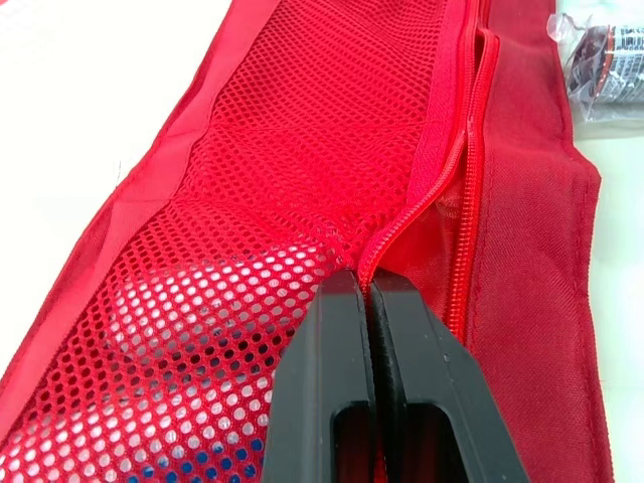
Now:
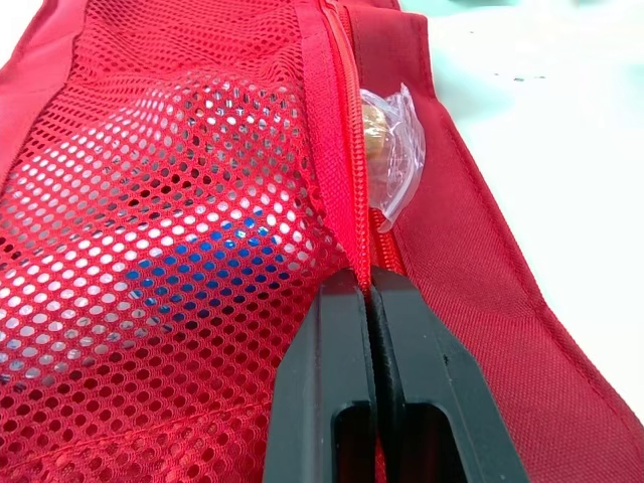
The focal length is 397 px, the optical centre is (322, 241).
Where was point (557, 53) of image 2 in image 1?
out of view
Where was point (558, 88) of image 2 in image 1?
out of view
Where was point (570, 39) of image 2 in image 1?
out of view
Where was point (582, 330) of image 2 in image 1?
out of view
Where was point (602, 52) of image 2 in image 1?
out of view
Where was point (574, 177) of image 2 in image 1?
out of view
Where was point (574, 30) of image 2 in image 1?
out of view
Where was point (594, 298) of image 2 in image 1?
out of view
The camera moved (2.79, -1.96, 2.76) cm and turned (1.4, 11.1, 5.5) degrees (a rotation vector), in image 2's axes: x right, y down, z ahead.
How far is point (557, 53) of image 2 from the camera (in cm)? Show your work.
In image 1: out of view, so can't triangulate
Depth by eye ~ 17.1 cm
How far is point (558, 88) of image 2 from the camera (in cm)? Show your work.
In image 1: out of view, so can't triangulate
Depth by eye ~ 16.0 cm
